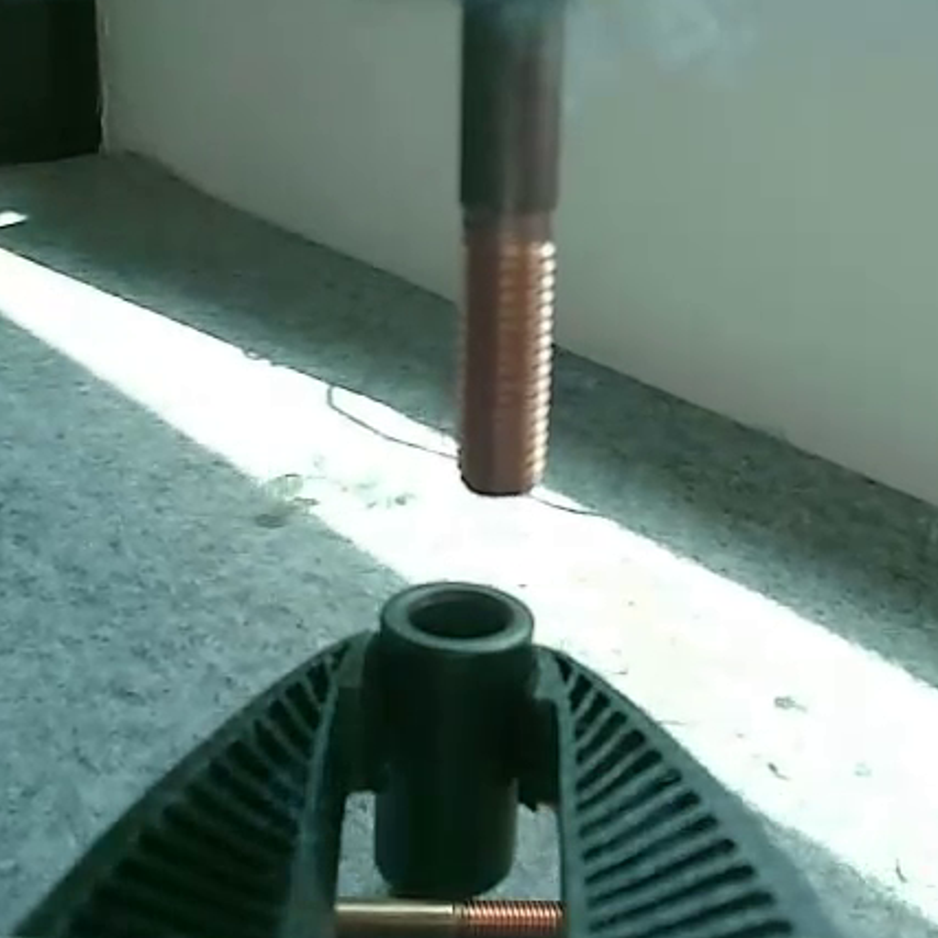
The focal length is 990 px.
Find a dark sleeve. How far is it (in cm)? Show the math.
Location: (453, 721)
Edges: (452, 583), (452, 899)
Size in the image = 899 - 583 = 316 px
Physical size ≈ 3.9 cm
Depth = focal length × physical size / size in the image = 990 × 3.9 / 316 = 12.2 cm
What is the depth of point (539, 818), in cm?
26.5
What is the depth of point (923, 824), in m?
0.286
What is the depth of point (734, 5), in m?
0.427
